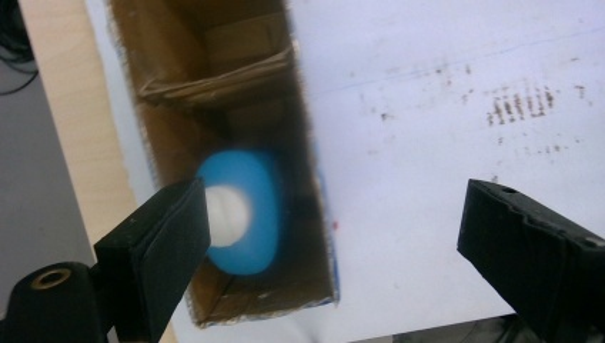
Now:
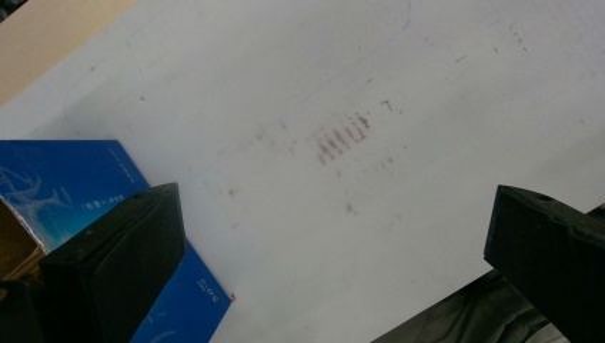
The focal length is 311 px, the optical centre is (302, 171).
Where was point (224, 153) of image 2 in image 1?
[395, 73]
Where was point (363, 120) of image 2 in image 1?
[549, 97]
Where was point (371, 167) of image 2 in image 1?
[535, 148]
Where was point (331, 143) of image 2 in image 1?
[507, 107]
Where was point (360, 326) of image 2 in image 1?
[450, 304]
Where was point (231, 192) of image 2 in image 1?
[384, 116]
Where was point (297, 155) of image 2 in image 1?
[468, 105]
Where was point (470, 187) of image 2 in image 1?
out of view
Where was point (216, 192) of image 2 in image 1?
[368, 109]
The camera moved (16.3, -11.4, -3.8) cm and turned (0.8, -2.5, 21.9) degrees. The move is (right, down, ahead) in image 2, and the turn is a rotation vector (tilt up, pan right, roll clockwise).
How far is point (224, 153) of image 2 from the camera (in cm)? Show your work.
Match in image 1: (395, 73)
Lens distortion: small
Corrected for the turn = (395, 73) rotated by (-0.8, 2.5, -21.9) degrees = (366, 46)
Shift in x = 366 - 224 = 142 px
Pixels from centre = 366 - 302 = 64 px
Depth = (focal length · move right - pixels from centre · move ahead) / shift = (311 · 16.3 - 64 · (-3.8)) / 142 = (5069.3 - (-243.2)) / 142 = 5312.5 / 142 = 37.4 cm
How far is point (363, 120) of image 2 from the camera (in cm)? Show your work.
Match in image 1: (549, 97)
Lens distortion: small
Corrected for the turn = (549, 97) rotated by (-0.8, 2.5, -21.9) degrees = (524, 7)
Shift in x = 524 - 363 = 161 px
Pixels from centre = 524 - 302 = 222 px
Depth = (focal length · move right - pixels from centre · move ahead) / shift = (311 · 16.3 - 222 · (-3.8)) / 161 = (5069.3 - (-843.6)) / 161 = 5912.9 / 161 = 36.7 cm
